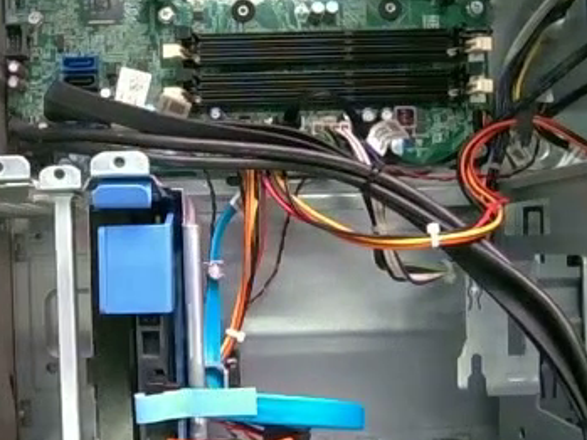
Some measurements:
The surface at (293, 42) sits 33.8 cm from the camera.
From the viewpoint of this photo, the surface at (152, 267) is 19.3 cm away.
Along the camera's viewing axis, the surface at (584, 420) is 22.8 cm out.
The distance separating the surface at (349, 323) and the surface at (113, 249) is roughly 19.1 cm.
